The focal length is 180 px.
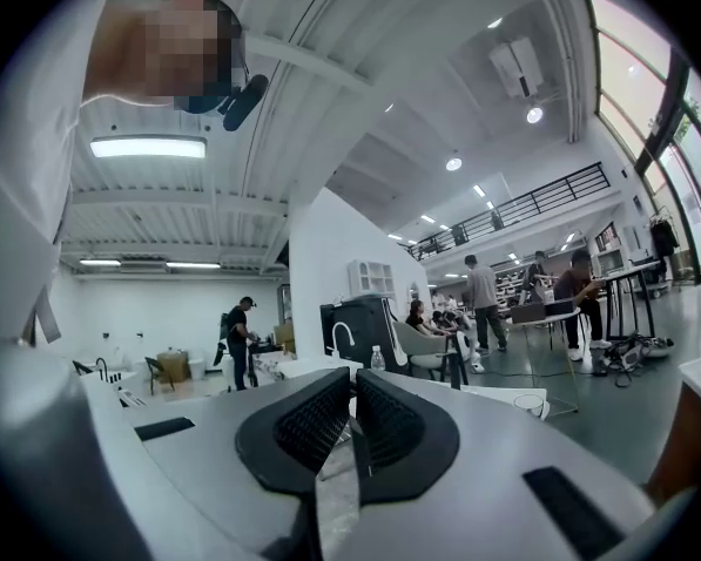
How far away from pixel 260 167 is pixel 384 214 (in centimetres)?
644.4

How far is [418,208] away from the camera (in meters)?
6.358

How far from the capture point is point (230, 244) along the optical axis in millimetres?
3171

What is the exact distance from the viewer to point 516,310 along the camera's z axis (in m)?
0.784

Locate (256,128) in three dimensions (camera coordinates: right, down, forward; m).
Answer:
(-0.841, -1.351, 1.178)

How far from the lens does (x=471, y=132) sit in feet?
11.941

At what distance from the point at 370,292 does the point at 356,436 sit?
8.306ft

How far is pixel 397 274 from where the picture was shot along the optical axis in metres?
3.888

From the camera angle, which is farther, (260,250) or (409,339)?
(260,250)

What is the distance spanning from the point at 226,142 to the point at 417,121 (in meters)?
4.980

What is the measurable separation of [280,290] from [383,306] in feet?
8.178

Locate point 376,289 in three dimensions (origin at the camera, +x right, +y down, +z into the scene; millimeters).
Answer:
(471, 162, 3194)

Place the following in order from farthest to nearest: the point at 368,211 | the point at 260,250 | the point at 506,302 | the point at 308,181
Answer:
the point at 368,211 > the point at 506,302 > the point at 260,250 > the point at 308,181

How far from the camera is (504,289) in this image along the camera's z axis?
4.289 m

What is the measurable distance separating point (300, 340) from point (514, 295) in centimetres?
575.5

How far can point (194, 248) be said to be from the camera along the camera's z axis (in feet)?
9.149

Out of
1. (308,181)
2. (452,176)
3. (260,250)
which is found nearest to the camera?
(308,181)

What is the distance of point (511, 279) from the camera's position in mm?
4144

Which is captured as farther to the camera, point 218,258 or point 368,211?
point 368,211

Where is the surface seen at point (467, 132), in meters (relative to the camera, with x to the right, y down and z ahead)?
(3.428, -4.383, 3.678)

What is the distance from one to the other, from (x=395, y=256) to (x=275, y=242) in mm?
2603

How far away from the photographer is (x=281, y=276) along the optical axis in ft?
14.549

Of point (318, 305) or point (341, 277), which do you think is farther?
point (341, 277)
